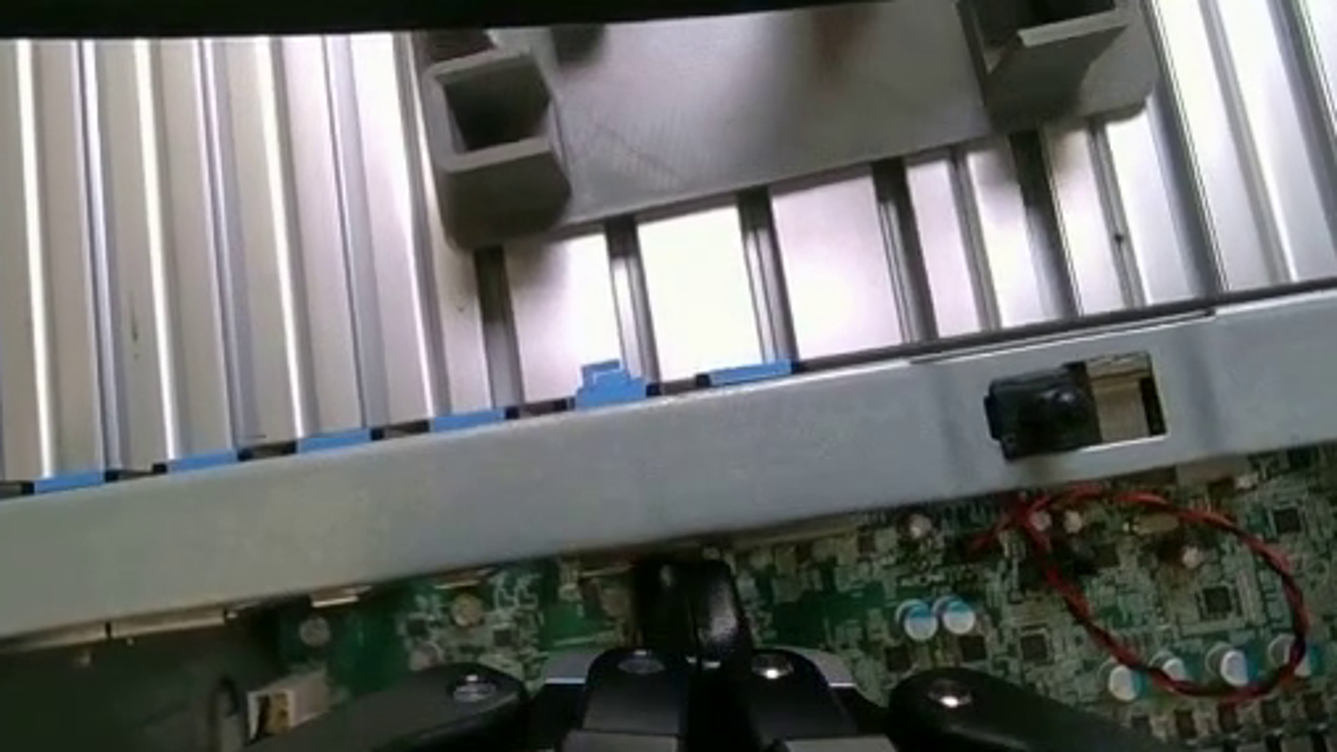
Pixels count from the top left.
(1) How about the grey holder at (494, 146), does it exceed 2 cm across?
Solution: yep
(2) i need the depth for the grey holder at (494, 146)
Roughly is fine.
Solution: Estimated at 27 cm.
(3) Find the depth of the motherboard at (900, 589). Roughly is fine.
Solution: It's 26 cm away.
